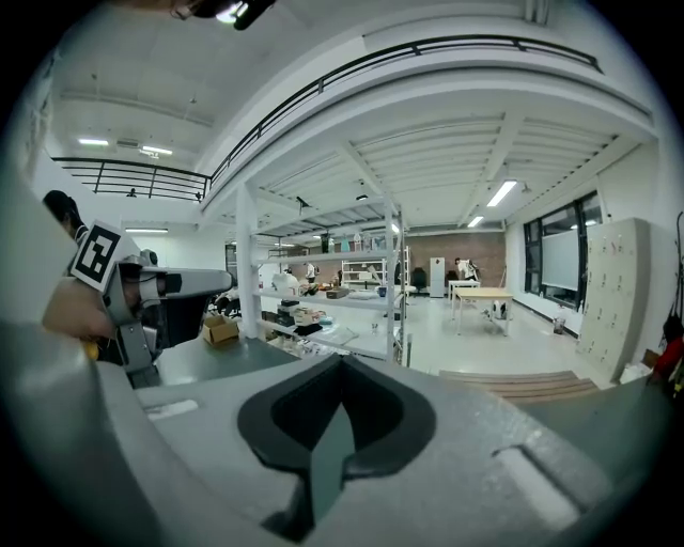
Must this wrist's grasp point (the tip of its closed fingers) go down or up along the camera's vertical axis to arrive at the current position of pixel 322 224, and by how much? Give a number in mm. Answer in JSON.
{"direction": "up", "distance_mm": 685}

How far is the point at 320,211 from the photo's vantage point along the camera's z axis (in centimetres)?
143.8

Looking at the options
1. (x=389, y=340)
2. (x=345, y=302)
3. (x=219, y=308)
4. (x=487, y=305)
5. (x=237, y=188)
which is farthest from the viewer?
(x=487, y=305)

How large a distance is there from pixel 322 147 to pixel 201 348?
2921 millimetres

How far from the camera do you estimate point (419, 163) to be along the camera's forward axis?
2100 millimetres

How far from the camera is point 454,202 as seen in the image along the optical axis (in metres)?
3.408

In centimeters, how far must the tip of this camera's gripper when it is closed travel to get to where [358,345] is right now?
143.8

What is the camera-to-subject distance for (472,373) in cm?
136.9

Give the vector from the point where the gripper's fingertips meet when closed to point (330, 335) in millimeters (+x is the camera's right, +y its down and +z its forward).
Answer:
(-127, 586, 1528)

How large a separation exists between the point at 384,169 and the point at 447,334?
3135mm

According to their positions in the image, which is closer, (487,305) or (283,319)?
(283,319)

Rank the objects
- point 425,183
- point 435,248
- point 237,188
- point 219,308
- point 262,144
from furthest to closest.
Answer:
1. point 435,248
2. point 219,308
3. point 425,183
4. point 237,188
5. point 262,144

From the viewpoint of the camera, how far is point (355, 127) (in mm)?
1200

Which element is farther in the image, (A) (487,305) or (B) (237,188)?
(A) (487,305)

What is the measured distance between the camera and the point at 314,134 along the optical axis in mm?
1277

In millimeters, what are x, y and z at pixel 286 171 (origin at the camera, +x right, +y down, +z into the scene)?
(-908, -1668, 2261)

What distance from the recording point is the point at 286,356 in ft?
5.659

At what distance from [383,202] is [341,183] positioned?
201.2 cm

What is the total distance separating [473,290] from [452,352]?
5.383 ft

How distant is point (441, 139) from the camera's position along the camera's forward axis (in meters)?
1.495

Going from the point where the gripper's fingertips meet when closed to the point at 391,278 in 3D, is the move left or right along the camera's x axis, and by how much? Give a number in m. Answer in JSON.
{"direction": "right", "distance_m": 0.362}

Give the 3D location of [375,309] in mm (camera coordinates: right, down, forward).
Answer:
(252, 268, 1239)

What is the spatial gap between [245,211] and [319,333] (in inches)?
78.09

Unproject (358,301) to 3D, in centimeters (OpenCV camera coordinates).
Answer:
(12.5, 22.3, 133.2)

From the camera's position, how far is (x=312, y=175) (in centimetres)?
247.4

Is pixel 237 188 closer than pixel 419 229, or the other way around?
pixel 237 188

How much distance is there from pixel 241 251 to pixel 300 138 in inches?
64.73
